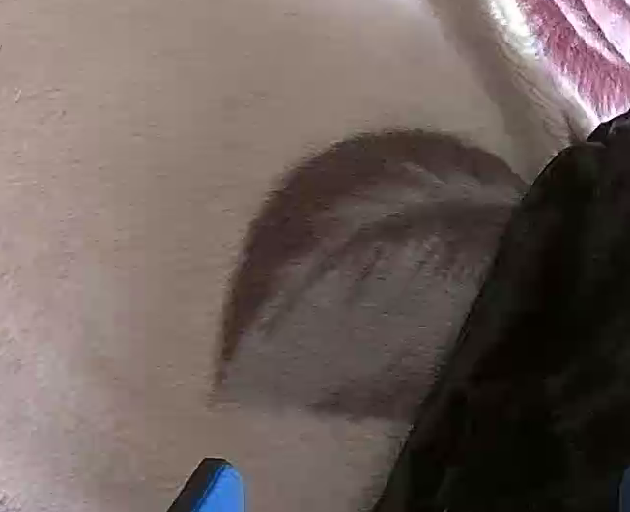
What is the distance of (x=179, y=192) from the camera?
19.9 cm

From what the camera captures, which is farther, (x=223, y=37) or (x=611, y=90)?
(x=611, y=90)

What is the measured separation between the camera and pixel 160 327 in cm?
18.5

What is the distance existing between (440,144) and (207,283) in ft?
0.409

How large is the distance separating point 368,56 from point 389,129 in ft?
0.110

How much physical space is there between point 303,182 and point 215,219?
1.56 inches

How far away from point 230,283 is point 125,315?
0.039 m

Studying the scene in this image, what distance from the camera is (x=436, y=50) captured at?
0.867 feet

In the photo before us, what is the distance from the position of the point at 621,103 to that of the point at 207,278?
292 millimetres

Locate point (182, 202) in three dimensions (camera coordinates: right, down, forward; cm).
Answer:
(-4.5, -1.8, 19.8)

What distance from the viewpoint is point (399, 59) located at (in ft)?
0.832

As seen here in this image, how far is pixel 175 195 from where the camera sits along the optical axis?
19.8 cm

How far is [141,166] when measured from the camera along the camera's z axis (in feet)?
0.629

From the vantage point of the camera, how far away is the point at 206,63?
21.2 cm

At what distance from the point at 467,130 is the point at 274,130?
97 mm

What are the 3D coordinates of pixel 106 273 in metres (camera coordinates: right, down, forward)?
(-0.065, 0.005, 0.178)

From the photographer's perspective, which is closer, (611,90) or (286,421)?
(286,421)

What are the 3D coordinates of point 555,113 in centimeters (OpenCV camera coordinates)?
(12.6, -7.9, 29.8)

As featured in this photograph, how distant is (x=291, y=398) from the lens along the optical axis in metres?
0.205

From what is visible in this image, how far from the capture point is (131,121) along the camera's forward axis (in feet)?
0.629
